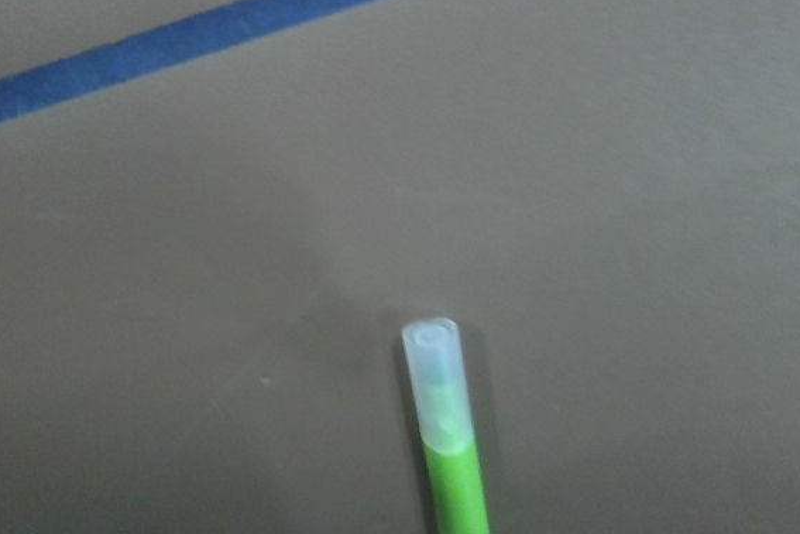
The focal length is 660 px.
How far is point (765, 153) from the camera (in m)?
0.181
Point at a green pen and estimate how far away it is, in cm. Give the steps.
Location: (431, 342)
Opposite edges: (421, 432), (471, 424)
Size in the image = √((471 − 421)² + (432 − 424)²) = 51 px
True size ≈ 1.5 cm
Depth = focal length × true size / size in the image = 660 × 1.5 / 51 = 19.4 cm
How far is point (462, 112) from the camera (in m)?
0.172
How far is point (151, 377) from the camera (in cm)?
19.0
